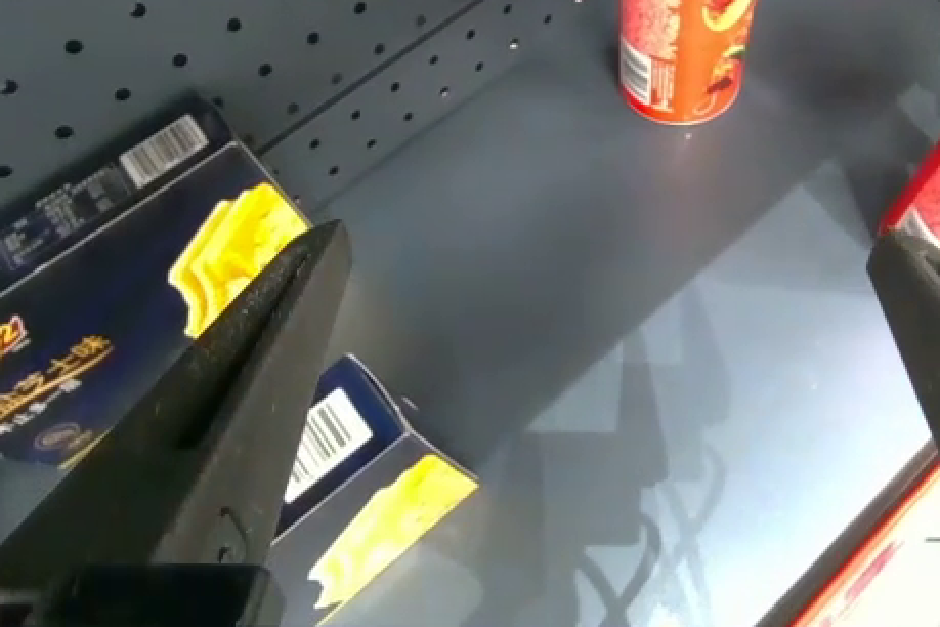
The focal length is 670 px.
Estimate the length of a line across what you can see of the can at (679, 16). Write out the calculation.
Actual size: about 6.0 cm
Edge pixels: (621, 16), (752, 16)
Size in the image = 752 - 621 = 131 px
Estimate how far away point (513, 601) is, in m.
0.269
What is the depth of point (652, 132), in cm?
36.1
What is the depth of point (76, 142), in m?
0.250
